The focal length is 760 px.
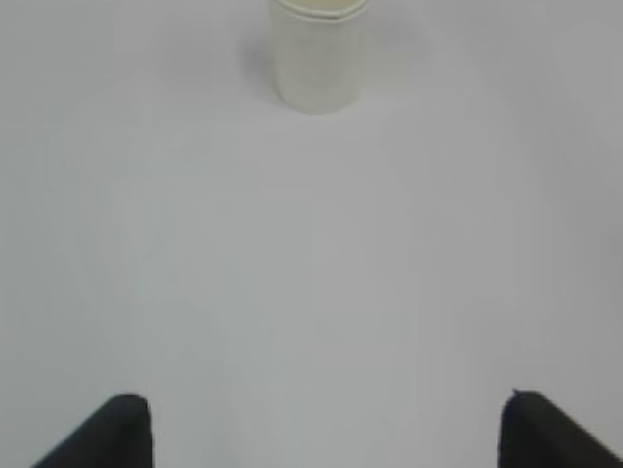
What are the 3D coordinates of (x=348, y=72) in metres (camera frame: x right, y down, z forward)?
(0.023, -0.101, 0.482)

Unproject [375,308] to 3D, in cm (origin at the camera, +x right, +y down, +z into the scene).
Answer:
(3.4, 4.0, 41.0)

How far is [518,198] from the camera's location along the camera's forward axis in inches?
18.10

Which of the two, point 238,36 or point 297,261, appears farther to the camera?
point 238,36

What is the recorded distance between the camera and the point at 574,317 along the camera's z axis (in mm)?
407

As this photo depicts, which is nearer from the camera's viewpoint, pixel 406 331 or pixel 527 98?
pixel 406 331

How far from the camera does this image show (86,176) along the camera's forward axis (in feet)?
1.53

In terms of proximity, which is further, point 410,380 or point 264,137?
point 264,137

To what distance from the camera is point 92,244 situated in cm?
43.4

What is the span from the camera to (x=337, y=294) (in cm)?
41.5

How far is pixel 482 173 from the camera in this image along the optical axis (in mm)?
473

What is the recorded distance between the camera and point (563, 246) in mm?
437

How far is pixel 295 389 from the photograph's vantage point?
38.0 centimetres

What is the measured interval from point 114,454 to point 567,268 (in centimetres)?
36.8

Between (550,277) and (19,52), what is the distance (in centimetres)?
38.4

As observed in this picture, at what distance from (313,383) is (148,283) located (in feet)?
0.35

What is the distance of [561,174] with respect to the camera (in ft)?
1.55

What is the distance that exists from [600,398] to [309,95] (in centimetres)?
25.0

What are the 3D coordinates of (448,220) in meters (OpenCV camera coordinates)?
(0.080, -0.008, 0.448)

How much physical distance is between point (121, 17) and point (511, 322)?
1.166 feet

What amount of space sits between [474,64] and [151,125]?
0.736ft
